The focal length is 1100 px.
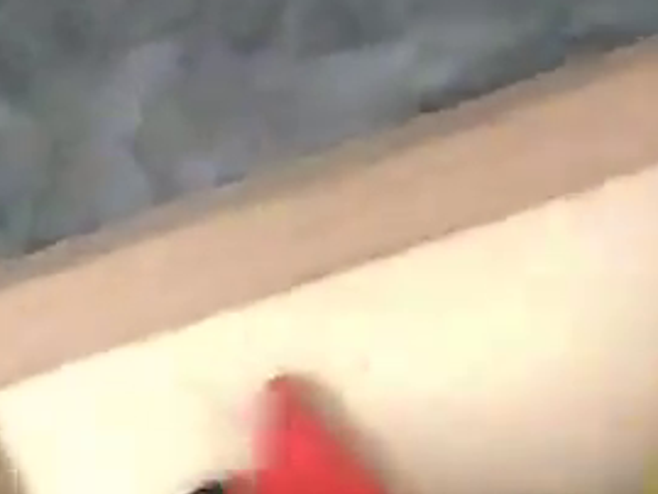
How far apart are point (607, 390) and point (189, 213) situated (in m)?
0.05

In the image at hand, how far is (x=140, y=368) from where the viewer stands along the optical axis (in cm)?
11.1

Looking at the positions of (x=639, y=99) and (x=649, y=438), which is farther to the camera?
(x=649, y=438)

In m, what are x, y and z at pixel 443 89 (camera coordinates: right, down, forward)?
(0.011, -0.015, 0.104)

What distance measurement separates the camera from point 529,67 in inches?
4.10

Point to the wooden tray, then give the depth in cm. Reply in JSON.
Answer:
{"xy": [319, 233], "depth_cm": 9.7}

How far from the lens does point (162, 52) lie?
0.10 m

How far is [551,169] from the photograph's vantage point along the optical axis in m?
0.10

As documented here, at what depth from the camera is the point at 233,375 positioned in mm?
111

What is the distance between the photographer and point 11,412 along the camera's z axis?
0.11 m

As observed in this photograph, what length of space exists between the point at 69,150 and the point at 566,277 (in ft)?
0.16

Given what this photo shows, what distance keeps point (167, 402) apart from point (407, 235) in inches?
1.28

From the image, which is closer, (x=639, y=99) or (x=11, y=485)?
(x=639, y=99)

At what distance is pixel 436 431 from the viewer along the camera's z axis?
115 millimetres

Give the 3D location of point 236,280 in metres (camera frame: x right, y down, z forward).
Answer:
(-0.008, 0.003, 0.098)

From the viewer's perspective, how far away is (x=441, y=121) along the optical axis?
0.325 ft

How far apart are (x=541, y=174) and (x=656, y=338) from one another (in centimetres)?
2.7
